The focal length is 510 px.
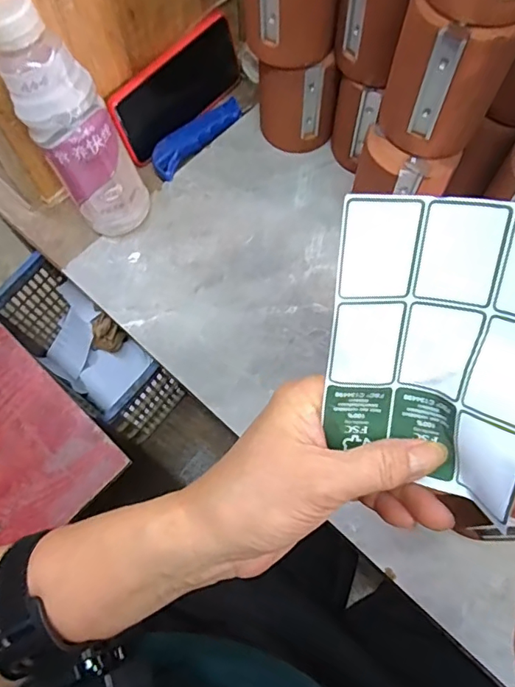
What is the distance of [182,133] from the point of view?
0.55 meters

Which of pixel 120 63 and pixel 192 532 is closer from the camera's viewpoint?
pixel 192 532

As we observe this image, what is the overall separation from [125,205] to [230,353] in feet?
0.56

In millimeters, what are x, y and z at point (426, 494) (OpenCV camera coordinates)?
(84, 75, 252)

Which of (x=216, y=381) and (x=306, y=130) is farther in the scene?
(x=306, y=130)

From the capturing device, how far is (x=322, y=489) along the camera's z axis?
0.744 ft

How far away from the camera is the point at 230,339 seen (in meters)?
0.47

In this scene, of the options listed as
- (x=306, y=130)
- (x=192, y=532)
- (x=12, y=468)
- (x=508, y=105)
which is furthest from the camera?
(x=12, y=468)

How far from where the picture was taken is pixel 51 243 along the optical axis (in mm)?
524

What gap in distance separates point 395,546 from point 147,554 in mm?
238

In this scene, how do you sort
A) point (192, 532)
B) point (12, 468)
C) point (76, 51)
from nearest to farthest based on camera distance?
1. point (192, 532)
2. point (76, 51)
3. point (12, 468)

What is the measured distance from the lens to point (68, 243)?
1.717 ft

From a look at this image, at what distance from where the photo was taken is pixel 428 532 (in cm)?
40.9

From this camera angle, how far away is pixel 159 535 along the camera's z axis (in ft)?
0.80

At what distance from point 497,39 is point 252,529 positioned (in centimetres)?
32.6

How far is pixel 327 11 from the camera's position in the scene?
41.9cm

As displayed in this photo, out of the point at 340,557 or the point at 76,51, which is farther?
the point at 340,557

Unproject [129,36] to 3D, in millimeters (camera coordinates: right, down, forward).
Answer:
(-117, -278, 474)

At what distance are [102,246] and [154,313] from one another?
9.3cm

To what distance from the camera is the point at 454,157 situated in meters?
0.42

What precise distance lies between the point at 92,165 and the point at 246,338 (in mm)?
198

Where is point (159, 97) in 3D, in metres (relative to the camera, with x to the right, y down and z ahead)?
(-0.119, -0.297, 0.630)

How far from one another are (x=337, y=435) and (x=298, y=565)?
35.4 cm
